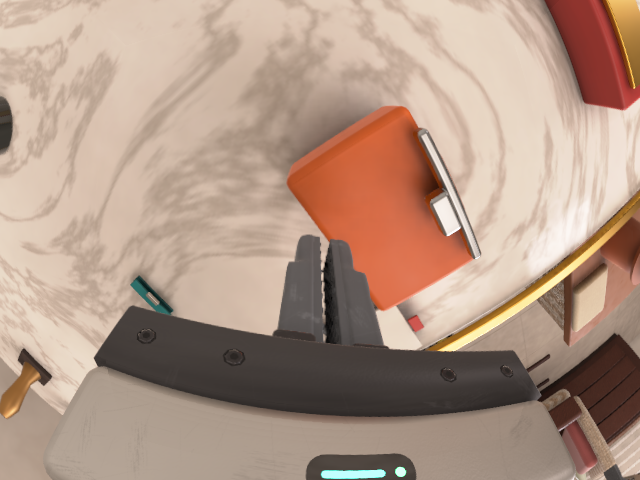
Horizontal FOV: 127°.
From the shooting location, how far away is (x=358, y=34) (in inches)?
7.52

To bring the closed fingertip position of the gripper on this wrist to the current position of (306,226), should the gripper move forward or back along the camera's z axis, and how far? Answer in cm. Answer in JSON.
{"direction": "forward", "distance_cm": 11.4}

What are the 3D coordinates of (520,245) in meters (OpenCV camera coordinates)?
(0.236, 0.006, 0.282)

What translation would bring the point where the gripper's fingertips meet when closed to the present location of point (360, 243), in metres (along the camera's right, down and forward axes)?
(0.026, -0.005, 0.038)

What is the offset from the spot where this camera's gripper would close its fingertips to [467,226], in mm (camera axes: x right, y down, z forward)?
(94, -16, 17)

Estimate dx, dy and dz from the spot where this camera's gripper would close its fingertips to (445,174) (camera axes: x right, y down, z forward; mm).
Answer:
(72, -45, 2)

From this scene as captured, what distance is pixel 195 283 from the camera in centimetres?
29.3

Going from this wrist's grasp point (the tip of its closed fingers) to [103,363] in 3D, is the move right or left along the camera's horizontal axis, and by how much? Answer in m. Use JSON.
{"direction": "left", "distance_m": 0.045}

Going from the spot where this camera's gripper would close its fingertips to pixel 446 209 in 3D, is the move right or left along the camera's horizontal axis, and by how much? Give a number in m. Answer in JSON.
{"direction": "right", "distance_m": 0.072}

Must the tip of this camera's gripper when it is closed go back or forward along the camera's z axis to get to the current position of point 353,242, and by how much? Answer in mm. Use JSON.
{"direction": "forward", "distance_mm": 38}

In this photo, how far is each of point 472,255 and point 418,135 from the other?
0.093m

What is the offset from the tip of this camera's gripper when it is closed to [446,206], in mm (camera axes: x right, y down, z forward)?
(72, -27, 2)

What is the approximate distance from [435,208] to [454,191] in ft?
0.062

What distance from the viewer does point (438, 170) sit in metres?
0.153

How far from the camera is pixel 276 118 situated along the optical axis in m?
0.222

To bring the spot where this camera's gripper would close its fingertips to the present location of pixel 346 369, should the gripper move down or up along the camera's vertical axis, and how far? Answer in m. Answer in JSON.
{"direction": "down", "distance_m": 0.021}

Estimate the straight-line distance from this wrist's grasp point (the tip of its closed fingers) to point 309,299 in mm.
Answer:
56

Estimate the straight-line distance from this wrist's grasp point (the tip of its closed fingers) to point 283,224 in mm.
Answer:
119

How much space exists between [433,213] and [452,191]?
0.019m

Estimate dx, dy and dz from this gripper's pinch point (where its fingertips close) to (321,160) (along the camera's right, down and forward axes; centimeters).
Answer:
(0.0, -5.5, 1.4)
